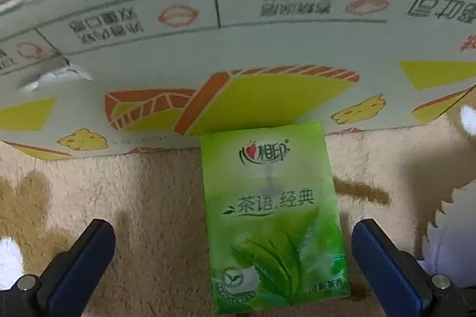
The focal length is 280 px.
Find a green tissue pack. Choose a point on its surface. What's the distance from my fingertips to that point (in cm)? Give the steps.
Where the fingertips would meet: pixel (233, 213), depth: about 13.1 cm
Green tissue pack: pixel (273, 220), depth: about 10.1 cm
Ahead = object depth - fingertip depth = 10.1 - 13.1 = -3.0 cm
Right of the fingertips: about 1.5 cm
Down from the fingertips: about -0.5 cm
Distance = sqrt(ahead^2 + right^2 + down^2) = sqrt((-3.0)^2 + 1.5^2 + (-0.5)^2) = 3.4 cm
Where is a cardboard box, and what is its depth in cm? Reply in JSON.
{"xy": [219, 44], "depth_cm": 6.7}
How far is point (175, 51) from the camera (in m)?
0.067
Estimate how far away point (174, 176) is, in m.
0.139
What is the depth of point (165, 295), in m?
0.116
